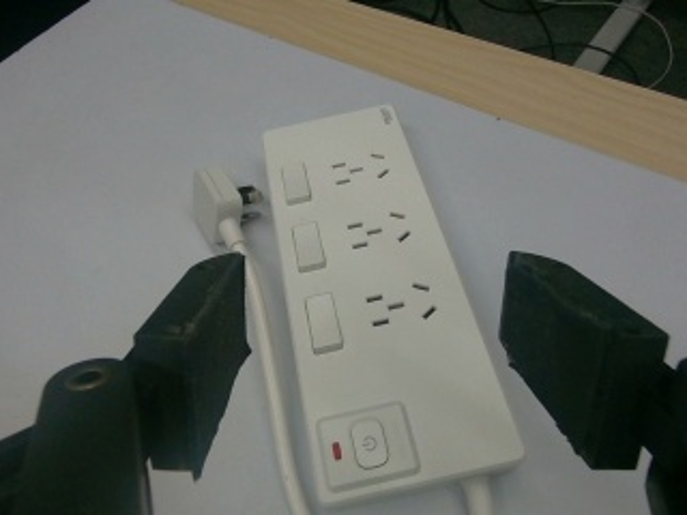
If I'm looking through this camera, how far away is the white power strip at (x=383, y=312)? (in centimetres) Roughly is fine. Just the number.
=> 22
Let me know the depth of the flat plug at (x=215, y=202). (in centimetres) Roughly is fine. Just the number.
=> 25
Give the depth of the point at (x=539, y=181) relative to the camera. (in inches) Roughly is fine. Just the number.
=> 11
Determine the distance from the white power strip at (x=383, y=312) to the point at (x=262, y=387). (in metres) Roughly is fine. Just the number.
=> 0.07
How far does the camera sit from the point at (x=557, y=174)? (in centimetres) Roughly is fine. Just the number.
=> 28
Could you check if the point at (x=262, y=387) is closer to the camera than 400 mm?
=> Yes.
